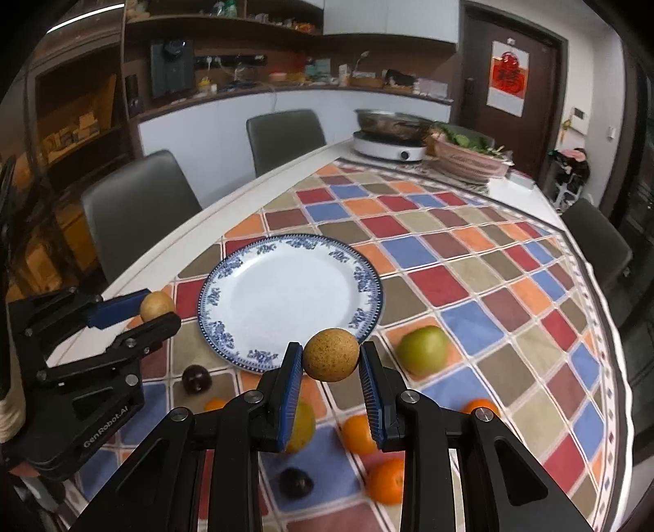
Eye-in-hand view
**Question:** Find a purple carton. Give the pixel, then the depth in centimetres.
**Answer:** No purple carton in view, so I can't say.

**Question:** Please compare the spot at (289, 269) and the spot at (359, 402) and say which is nearer to the camera.
**Answer:** Going with the spot at (359, 402).

**Question:** Point to a blue-rimmed white plate.
**Answer:** (286, 299)

